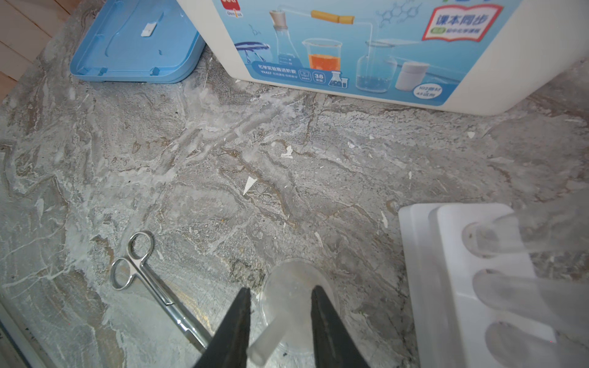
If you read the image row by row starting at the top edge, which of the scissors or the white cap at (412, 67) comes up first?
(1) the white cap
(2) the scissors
(1)
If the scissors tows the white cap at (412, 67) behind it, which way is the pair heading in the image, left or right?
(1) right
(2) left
(2)
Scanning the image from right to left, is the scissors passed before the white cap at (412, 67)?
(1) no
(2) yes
(1)
